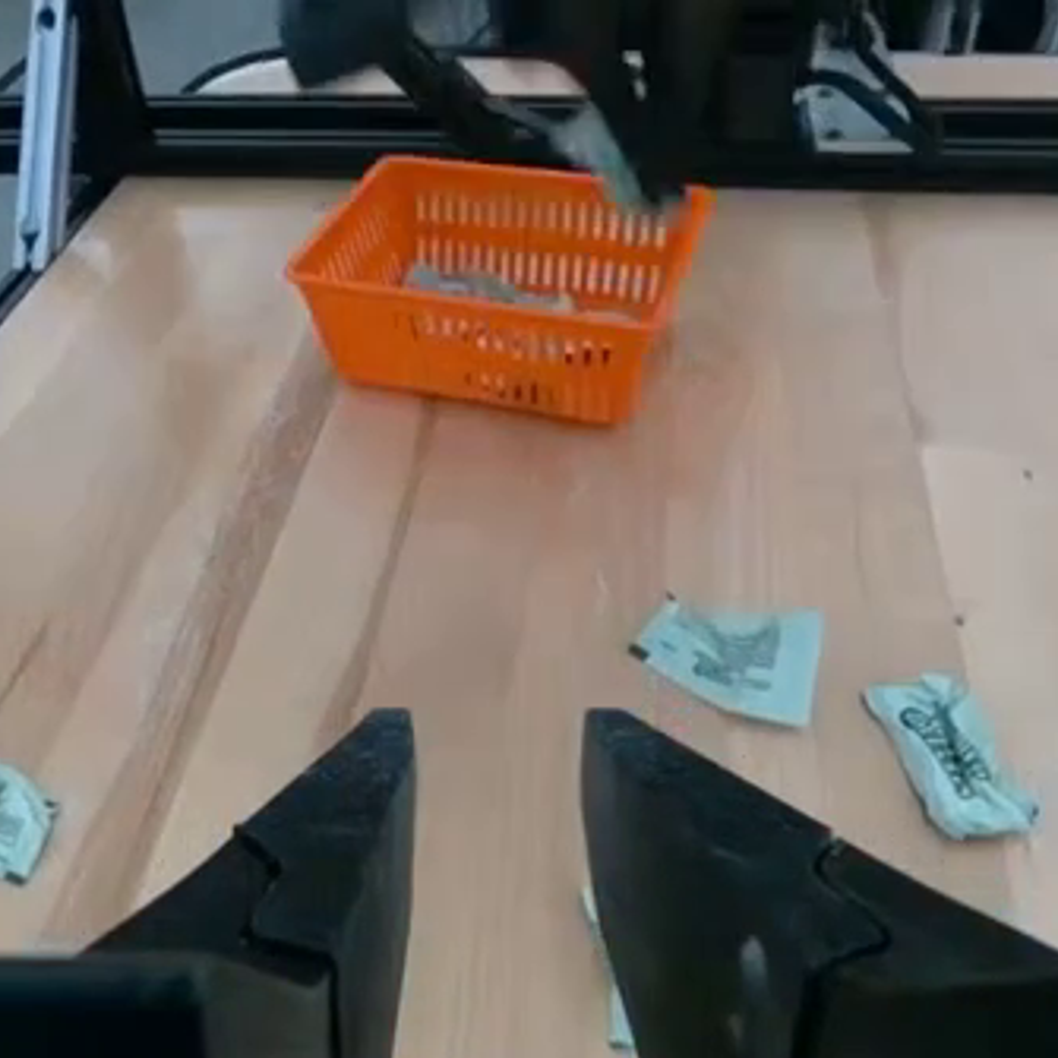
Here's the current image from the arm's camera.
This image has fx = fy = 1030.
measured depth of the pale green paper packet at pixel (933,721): 30 centimeters
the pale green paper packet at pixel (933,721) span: 5 centimeters
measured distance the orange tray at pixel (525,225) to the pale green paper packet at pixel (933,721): 28 centimeters
